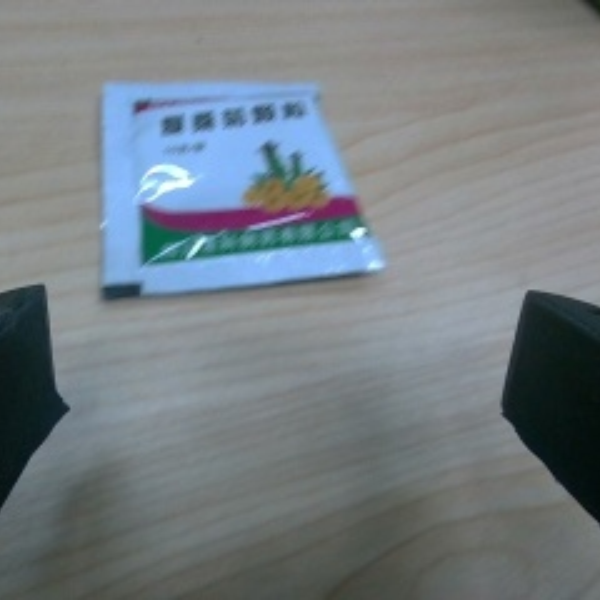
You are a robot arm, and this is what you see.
Q: How far into the scene is the sachet, counting from the camera? Measure in centimetres. A rough figure will do. Digits only.
A: 15
Q: What does the sachet measure across? Measure in centimetres. A rough figure will do. Digits only.
A: 7
